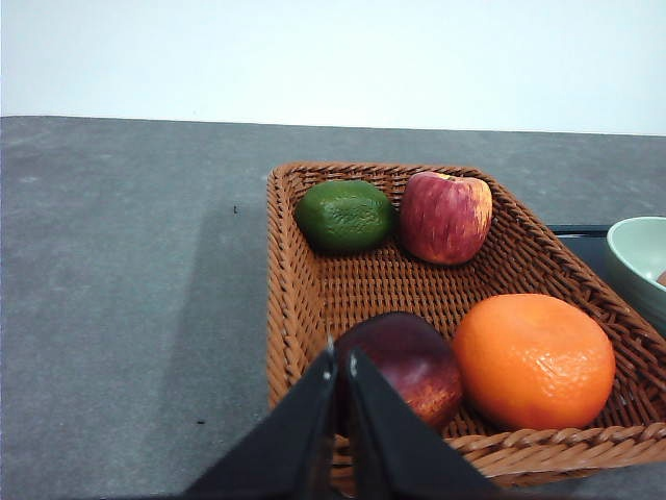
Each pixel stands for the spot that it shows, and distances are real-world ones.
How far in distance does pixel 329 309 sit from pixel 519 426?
0.475 ft

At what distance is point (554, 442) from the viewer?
7.25 inches

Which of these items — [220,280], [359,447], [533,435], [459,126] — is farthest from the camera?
[459,126]

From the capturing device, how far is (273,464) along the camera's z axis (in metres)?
0.076

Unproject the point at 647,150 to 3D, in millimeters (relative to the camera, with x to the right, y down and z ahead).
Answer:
(473, -155, 747)

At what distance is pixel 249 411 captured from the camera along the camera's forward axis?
10.28 inches

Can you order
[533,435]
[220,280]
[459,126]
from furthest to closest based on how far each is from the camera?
[459,126]
[220,280]
[533,435]

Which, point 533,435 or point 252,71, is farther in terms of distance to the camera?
point 252,71

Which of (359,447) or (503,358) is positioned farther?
(503,358)

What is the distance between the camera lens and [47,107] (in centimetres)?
65.1

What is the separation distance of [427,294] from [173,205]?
0.871ft

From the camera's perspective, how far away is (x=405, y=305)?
1.109 ft

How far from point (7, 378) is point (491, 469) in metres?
0.262

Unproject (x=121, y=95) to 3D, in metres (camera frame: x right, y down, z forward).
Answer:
(-0.312, -0.213, 0.659)

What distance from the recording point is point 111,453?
0.234m

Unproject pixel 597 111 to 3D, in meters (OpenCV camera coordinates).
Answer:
(0.419, -0.229, 0.793)

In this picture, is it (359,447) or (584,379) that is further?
(584,379)

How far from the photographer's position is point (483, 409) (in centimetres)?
23.3

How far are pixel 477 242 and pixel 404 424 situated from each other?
28.5 centimetres

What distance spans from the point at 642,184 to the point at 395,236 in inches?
16.01

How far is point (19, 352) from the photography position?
0.932ft

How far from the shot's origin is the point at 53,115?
2.164 ft

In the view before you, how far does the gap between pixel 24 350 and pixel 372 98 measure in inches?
22.56
